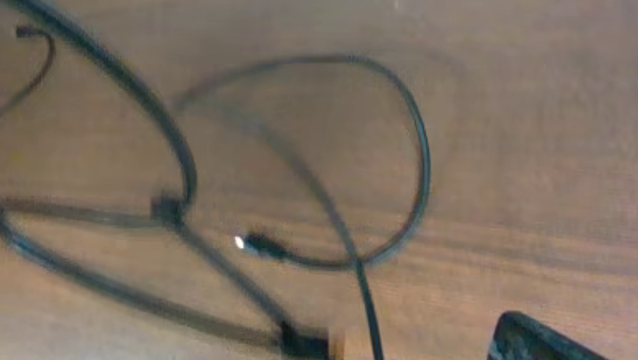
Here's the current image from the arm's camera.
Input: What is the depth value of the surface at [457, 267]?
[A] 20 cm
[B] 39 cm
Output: [B] 39 cm
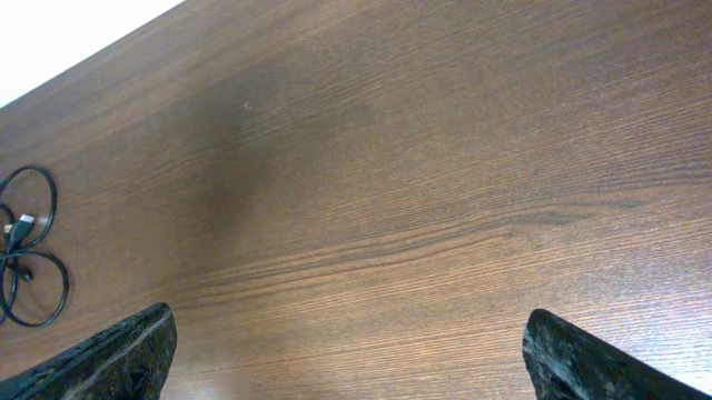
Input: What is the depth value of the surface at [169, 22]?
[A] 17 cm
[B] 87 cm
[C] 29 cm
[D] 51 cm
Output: [D] 51 cm
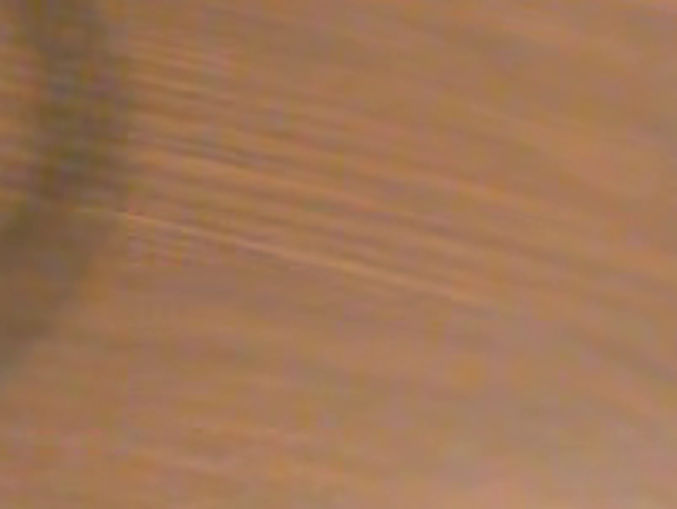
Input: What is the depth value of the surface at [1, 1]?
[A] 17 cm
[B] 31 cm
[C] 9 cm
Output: [B] 31 cm
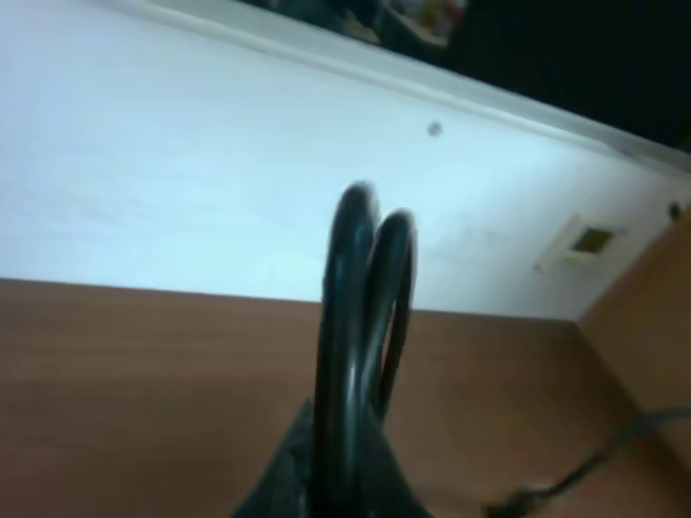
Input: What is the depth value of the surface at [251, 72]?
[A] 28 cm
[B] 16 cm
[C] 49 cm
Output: [C] 49 cm
